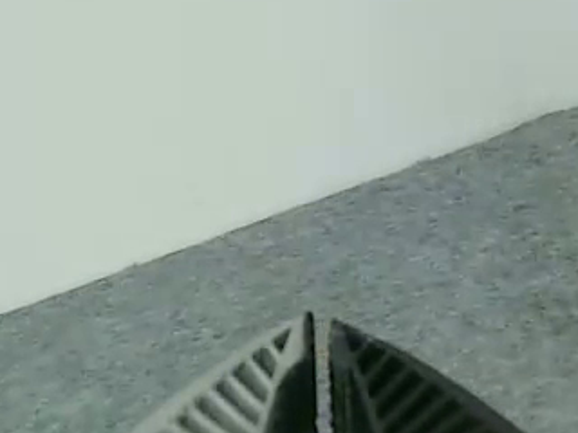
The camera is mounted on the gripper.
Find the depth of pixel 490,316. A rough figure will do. Roughly 0.46 meters from the viewpoint.
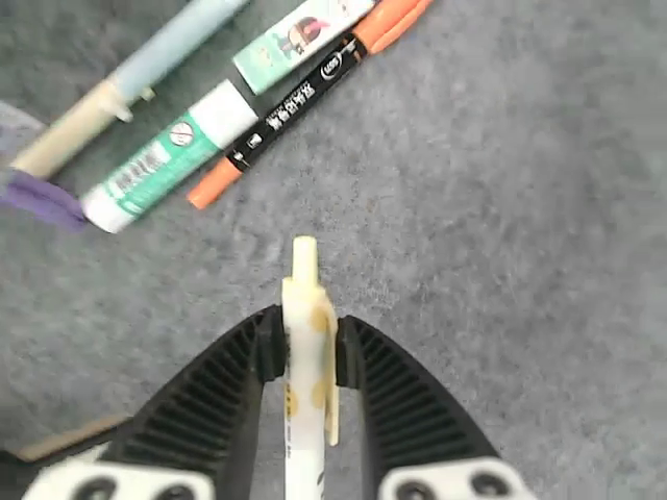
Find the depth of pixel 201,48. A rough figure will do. Roughly 0.21 meters from the viewpoint.
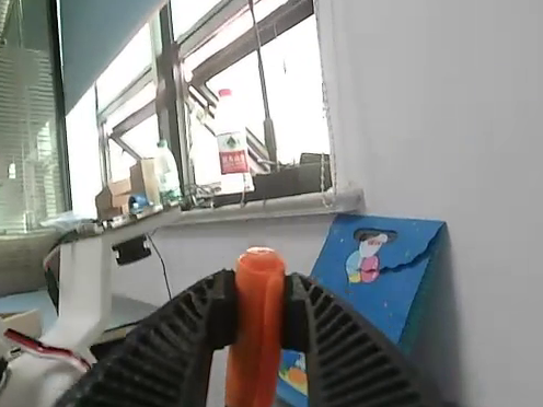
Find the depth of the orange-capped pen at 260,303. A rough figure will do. Roughly 0.12 meters from the viewpoint.
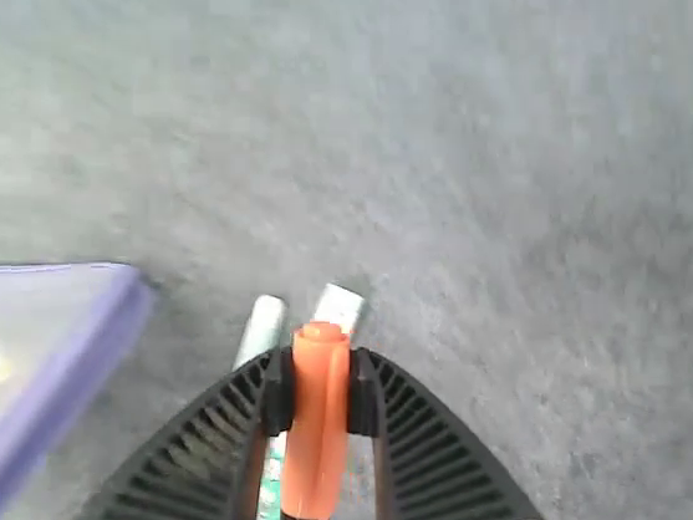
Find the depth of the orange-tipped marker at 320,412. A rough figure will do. Roughly 0.13 meters from the viewpoint.
